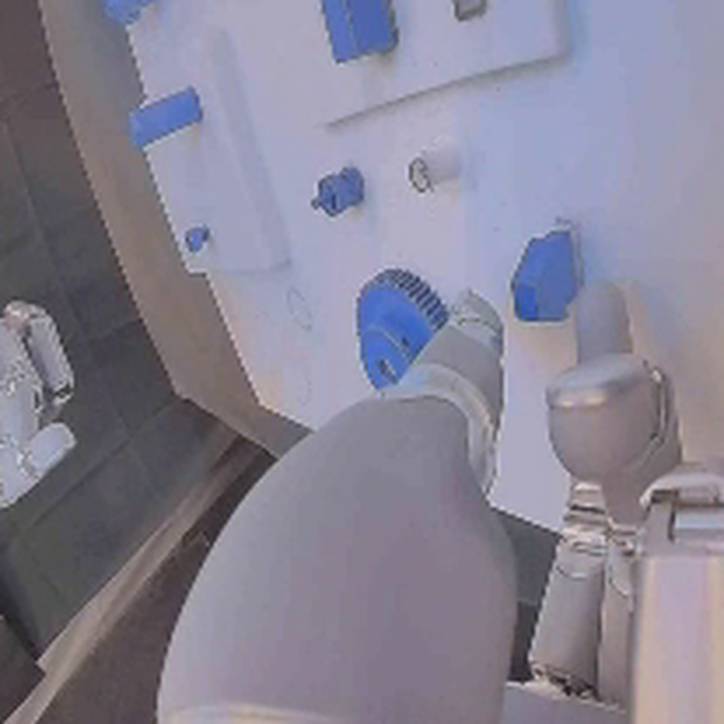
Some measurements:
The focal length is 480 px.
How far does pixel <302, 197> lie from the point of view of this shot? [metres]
0.244
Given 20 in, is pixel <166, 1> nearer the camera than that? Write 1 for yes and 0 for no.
1
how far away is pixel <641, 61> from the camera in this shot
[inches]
3.9
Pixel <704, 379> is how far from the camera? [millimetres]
121
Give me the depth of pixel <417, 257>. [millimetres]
201
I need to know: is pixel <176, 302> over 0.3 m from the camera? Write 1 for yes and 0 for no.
1
